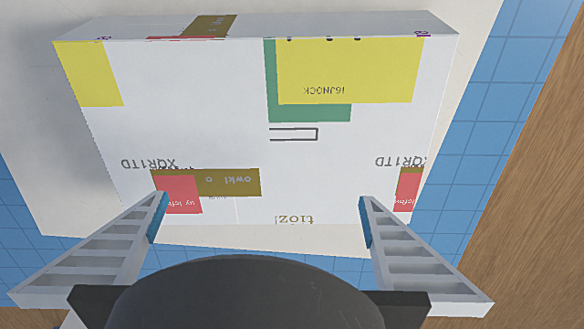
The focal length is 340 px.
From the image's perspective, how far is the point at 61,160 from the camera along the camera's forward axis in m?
0.276

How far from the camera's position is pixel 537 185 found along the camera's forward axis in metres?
1.511

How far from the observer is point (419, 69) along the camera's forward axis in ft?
0.572

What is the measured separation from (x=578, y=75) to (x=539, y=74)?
132.7 cm

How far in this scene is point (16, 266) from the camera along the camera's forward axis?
36.0 centimetres

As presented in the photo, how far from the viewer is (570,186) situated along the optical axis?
1.516 m

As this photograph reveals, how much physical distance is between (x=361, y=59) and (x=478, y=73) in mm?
108

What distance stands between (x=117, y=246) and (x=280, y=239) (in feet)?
0.686

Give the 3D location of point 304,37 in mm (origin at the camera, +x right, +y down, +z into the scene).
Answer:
(6, -62, 166)

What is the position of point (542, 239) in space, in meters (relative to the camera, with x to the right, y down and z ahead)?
(1.278, 0.384, 1.726)

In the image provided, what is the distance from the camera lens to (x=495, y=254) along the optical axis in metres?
1.798

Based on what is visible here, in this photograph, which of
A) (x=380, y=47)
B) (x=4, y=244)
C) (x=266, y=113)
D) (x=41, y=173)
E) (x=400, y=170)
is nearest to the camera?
(x=380, y=47)

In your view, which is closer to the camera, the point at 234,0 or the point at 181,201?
the point at 234,0

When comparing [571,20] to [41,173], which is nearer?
[571,20]

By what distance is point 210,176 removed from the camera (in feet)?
0.715

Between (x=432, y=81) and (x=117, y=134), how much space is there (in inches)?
7.10

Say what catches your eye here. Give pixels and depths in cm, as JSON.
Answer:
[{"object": "box", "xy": [263, 110], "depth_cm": 18.9}]

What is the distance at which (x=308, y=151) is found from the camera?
0.205 m
